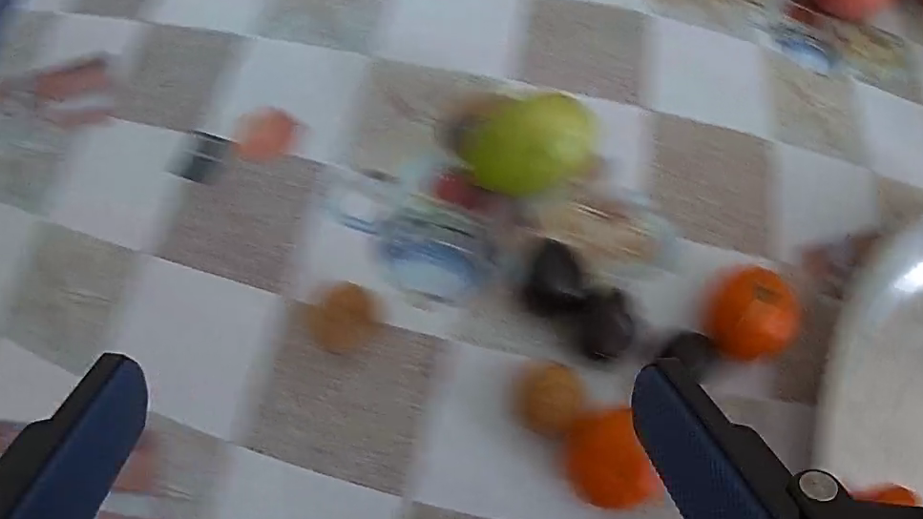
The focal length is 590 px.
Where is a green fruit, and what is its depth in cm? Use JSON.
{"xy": [530, 145], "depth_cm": 21.6}
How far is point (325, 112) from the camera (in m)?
0.269
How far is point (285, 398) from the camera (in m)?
0.209
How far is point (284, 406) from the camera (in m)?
0.207
